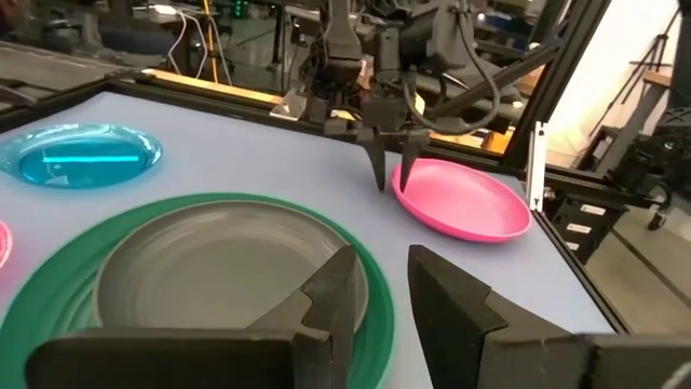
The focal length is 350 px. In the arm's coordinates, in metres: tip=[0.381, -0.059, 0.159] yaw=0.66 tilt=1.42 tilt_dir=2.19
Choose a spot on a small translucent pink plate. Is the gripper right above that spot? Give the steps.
Small translucent pink plate: at (5, 237)
Where the gripper would land: below the picture
Gap right in the picture ≈ -0.259 m
Gap up in the picture ≈ 0.144 m
Picture right, in the arm's axes = (cos(yaw), sin(yaw)) = (cos(0.66), sin(0.66)) = (0.790, 0.613)
Picture up, in the arm's axes = (-sin(yaw), cos(yaw)) = (-0.613, 0.790)
Move = gap right * picture right + gap up * picture up = -0.259 * (0.790, 0.613) + 0.144 * (-0.613, 0.790) = (-0.293, -0.045) m
Goal = tip + move = (0.381, -0.059) + (-0.293, -0.045) = (0.088, -0.104) m
Length of the move = sqrt((-0.293)^2 + (-0.045)^2) = 0.296 m
Lined up (within 0.02 m)? 0.296 >= 0.02, so no
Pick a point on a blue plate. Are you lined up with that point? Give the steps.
Blue plate: at (90, 156)
Where the gripper would land: below the picture
Gap right in the picture ≈ -0.292 m
Gap up in the picture ≈ 0.300 m
Picture right, in the arm's axes = (cos(yaw), sin(yaw)) = (cos(0.66), sin(0.66)) = (0.790, 0.613)
Picture up, in the arm's axes = (-sin(yaw), cos(yaw)) = (-0.613, 0.790)
Move = gap right * picture right + gap up * picture up = -0.292 * (0.790, 0.613) + 0.300 * (-0.613, 0.790) = (-0.415, 0.058) m
Goal = tip + move = (0.381, -0.059) + (-0.415, 0.058) = (-0.034, -0.001) m
Length of the move = sqrt((-0.415)^2 + 0.058^2) = 0.419 m
Lined up (within 0.02 m)? 0.419 >= 0.02, so no
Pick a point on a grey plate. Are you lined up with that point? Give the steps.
Grey plate: at (209, 265)
Where the gripper would land: below the picture
Gap right in the picture ≈ -0.095 m
Gap up in the picture ≈ 0.138 m
Picture right, in the arm's axes = (cos(yaw), sin(yaw)) = (cos(0.66), sin(0.66)) = (0.790, 0.613)
Picture up, in the arm's axes = (-sin(yaw), cos(yaw)) = (-0.613, 0.790)
Move = gap right * picture right + gap up * picture up = -0.095 * (0.790, 0.613) + 0.138 * (-0.613, 0.790) = (-0.160, 0.051) m
Goal = tip + move = (0.381, -0.059) + (-0.160, 0.051) = (0.221, -0.008) m
Length of the move = sqrt((-0.160)^2 + 0.051^2) = 0.168 m
Lined up (within 0.02 m)? 0.168 >= 0.02, so no
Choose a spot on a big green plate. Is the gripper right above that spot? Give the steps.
Big green plate: at (51, 309)
Where the gripper would land: below the picture
Gap right in the picture ≈ -0.168 m
Gap up in the picture ≈ 0.069 m
Picture right, in the arm's axes = (cos(yaw), sin(yaw)) = (cos(0.66), sin(0.66)) = (0.790, 0.613)
Picture up, in the arm's axes = (-sin(yaw), cos(yaw)) = (-0.613, 0.790)
Move = gap right * picture right + gap up * picture up = -0.168 * (0.790, 0.613) + 0.069 * (-0.613, 0.790) = (-0.175, -0.048) m
Goal = tip + move = (0.381, -0.059) + (-0.175, -0.048) = (0.206, -0.107) m
Length of the move = sqrt((-0.175)^2 + (-0.048)^2) = 0.181 m
Lined up (within 0.02 m)? 0.181 >= 0.02, so no
